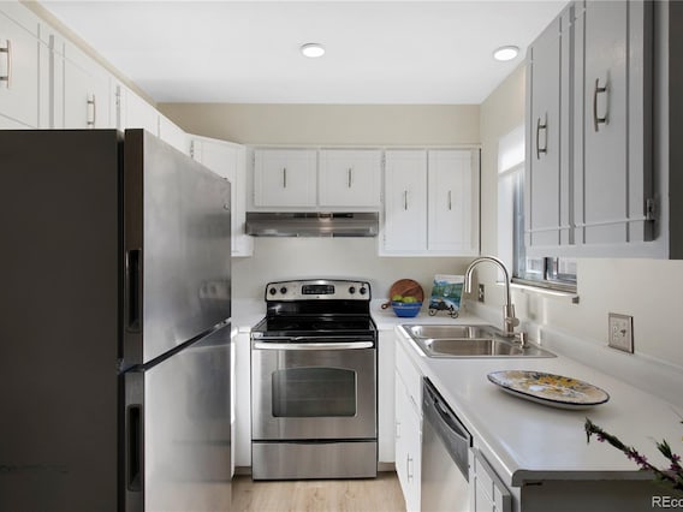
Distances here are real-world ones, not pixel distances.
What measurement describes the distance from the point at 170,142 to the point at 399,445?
2.17 metres

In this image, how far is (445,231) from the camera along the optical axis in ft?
9.57

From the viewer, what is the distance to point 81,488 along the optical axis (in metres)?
1.01

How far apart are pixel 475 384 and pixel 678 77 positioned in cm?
97

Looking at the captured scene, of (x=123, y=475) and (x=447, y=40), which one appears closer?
(x=123, y=475)

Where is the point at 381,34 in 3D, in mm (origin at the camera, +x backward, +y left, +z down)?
(-2020, -194, -1069)

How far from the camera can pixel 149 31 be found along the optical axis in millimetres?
2007

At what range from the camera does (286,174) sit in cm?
290

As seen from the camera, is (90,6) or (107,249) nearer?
(107,249)

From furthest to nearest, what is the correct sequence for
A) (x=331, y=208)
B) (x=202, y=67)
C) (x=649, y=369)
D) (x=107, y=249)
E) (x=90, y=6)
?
(x=331, y=208), (x=202, y=67), (x=90, y=6), (x=649, y=369), (x=107, y=249)

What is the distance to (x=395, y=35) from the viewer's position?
6.66 feet

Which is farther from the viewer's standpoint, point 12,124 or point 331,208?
point 331,208

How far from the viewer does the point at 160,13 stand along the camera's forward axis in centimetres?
185

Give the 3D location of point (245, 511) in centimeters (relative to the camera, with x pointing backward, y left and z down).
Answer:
(-222, 51, 135)

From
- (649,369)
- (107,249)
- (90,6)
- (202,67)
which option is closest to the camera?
(107,249)

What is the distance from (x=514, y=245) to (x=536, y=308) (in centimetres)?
64

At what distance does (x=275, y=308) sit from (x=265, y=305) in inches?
4.7

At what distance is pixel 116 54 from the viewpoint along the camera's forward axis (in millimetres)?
2255

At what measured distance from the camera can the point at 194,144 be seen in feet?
8.95

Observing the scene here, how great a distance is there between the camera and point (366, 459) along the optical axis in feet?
8.18

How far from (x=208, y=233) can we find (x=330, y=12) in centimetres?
114

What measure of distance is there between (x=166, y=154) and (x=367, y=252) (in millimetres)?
2116

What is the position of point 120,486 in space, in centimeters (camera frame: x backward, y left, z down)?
(-101, 53, 55)
